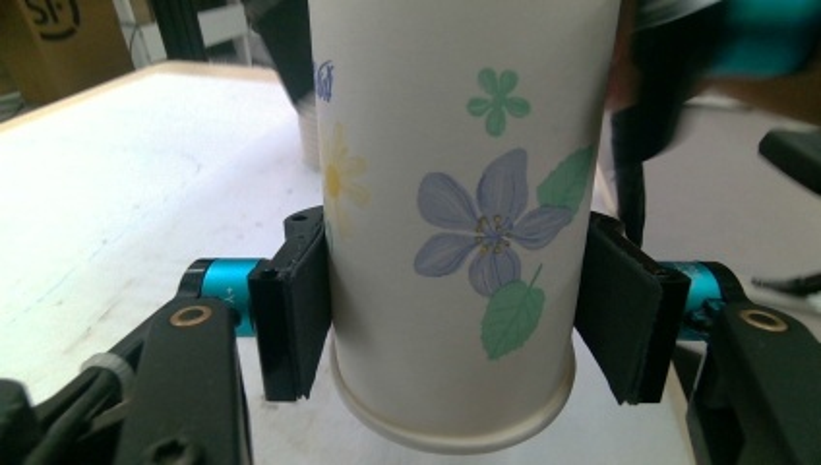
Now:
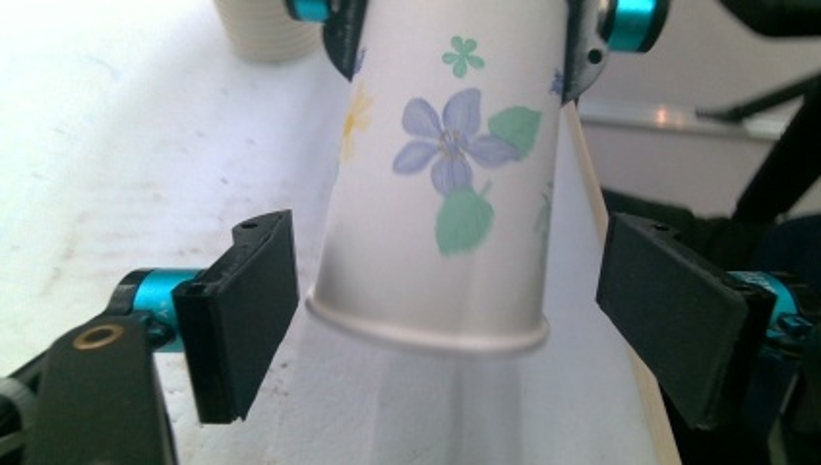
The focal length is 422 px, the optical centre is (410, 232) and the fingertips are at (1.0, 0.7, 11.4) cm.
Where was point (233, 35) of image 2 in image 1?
[308, 147]
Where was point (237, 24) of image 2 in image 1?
[314, 137]
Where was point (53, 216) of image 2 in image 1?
[105, 278]
